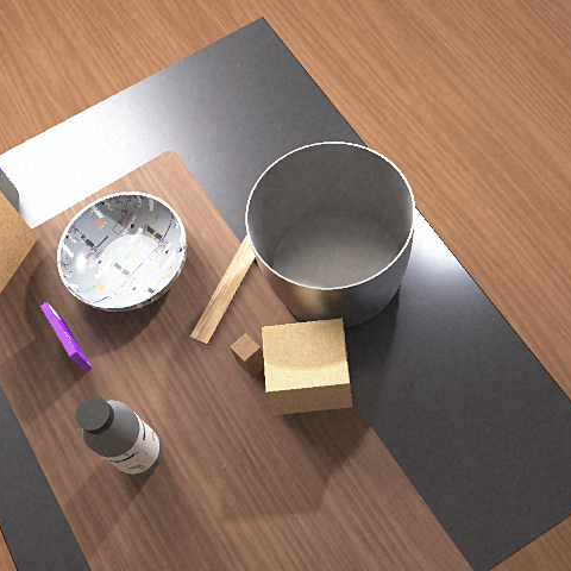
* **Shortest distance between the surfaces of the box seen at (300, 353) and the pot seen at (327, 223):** 0.011 meters
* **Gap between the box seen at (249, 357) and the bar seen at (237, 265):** 0.041 meters
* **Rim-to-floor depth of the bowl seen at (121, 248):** 0.036 meters
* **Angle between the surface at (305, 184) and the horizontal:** 85°
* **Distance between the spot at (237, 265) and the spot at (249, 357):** 0.138 meters
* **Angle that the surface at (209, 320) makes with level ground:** 1°
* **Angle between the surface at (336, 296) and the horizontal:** 89°
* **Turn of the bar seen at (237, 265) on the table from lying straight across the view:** 64°
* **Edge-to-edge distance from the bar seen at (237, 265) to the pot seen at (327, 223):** 0.018 meters
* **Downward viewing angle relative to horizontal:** 64°
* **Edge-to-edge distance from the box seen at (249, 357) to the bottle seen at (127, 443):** 0.110 meters
